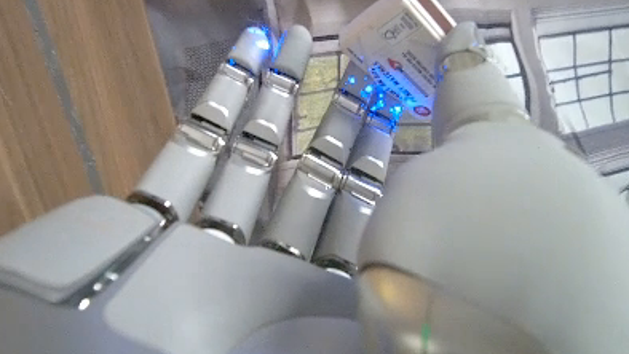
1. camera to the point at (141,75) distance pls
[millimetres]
Depth: 484 mm.
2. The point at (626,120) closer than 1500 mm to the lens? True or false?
true
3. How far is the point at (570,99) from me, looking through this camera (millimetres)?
595 mm.
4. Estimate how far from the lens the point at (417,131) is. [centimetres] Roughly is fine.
The depth is 54 cm.
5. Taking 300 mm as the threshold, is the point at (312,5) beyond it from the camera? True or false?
true
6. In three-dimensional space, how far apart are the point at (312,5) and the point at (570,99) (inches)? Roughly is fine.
18 in
